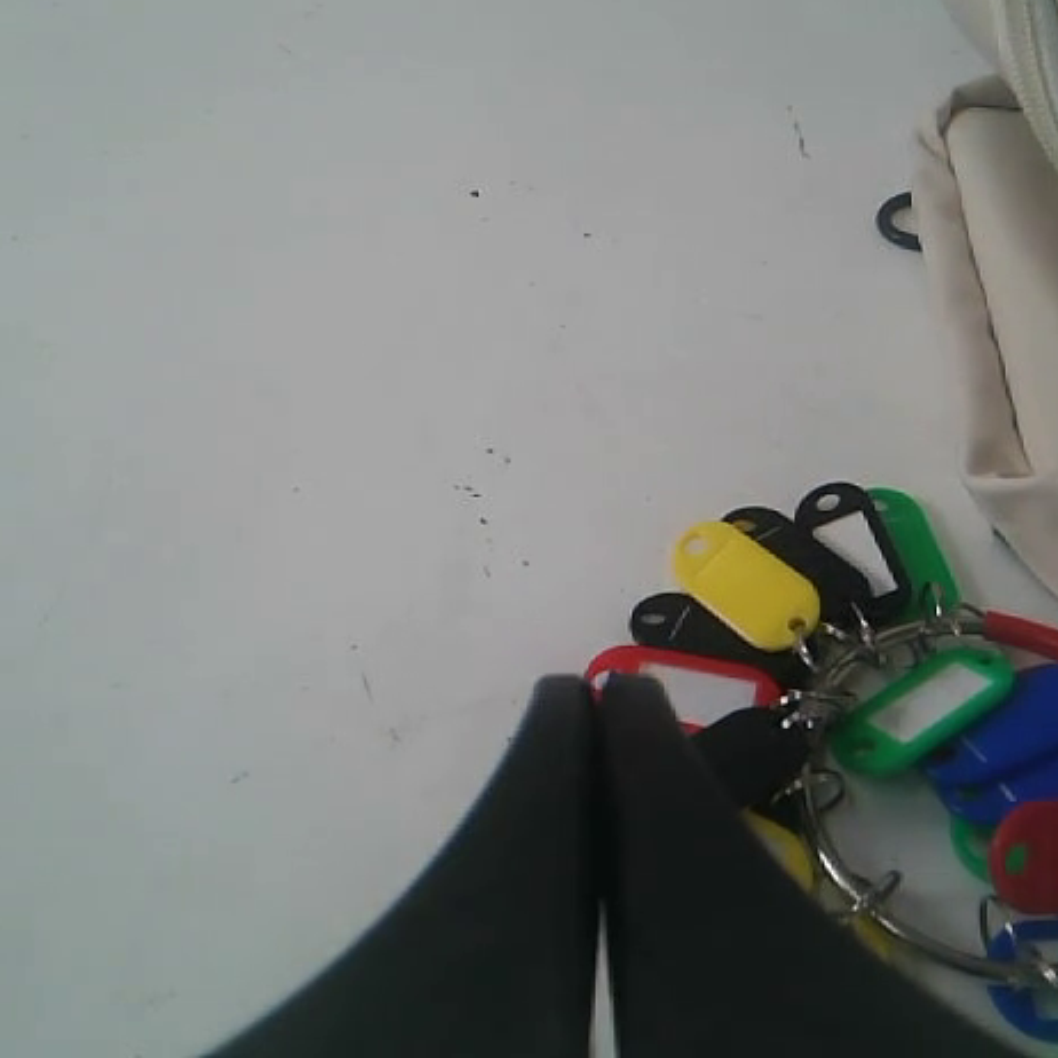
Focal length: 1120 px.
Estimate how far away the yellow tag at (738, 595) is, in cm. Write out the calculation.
True size ≈ 2.0 cm
Endpoints: (721, 618), (769, 554)
Size in the image = √((769 - 721)² + (618 - 554)²) = 80 px
Depth = focal length × true size / size in the image = 1120 × 2.0 / 80 = 28.0 cm
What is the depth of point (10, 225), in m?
0.438
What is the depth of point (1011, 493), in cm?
27.5
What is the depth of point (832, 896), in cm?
23.3
